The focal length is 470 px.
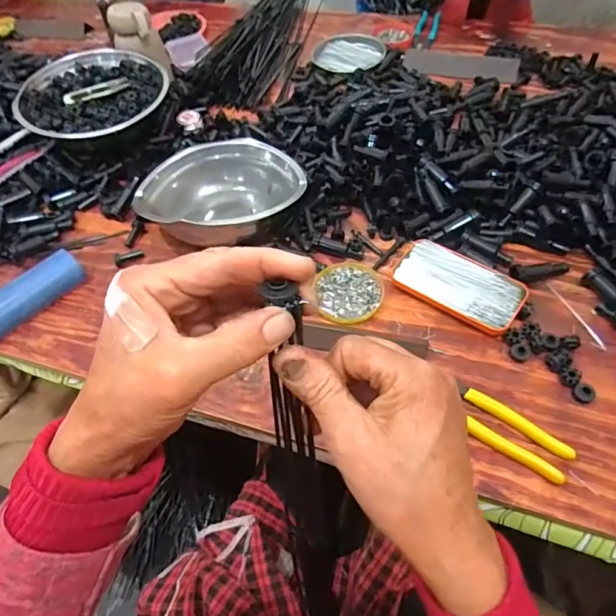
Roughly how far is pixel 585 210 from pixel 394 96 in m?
0.34

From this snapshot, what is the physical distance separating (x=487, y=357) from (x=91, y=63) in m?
0.78

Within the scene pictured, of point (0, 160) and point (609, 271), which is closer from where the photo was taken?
point (609, 271)

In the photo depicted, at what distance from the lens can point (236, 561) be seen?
0.51 metres

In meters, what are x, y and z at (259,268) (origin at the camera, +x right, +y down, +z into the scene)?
(-0.024, -0.019, 0.233)

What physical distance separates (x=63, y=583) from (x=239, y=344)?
17.9cm

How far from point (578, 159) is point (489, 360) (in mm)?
312

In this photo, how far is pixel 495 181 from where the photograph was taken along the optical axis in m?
0.59

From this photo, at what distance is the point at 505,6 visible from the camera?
123.1cm

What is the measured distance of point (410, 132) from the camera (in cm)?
67.0

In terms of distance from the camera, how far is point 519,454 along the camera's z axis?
431 millimetres

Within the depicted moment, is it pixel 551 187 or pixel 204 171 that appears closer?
pixel 551 187

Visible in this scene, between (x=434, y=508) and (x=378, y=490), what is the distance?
1.01 inches

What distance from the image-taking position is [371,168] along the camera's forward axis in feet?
2.12

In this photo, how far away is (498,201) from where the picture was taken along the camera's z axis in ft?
1.97

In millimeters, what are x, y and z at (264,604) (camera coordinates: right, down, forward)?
(-45, 302, 478)

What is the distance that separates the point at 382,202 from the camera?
637 millimetres

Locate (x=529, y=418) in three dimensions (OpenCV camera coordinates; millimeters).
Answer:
(218, 108, 462)

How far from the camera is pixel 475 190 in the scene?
1.994ft

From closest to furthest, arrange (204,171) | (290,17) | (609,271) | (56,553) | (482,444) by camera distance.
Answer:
(56,553) < (482,444) < (609,271) < (204,171) < (290,17)

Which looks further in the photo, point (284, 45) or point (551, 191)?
point (284, 45)

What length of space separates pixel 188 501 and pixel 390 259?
2.443 feet

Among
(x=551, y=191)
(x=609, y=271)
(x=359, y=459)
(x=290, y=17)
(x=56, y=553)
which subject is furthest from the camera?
(x=290, y=17)
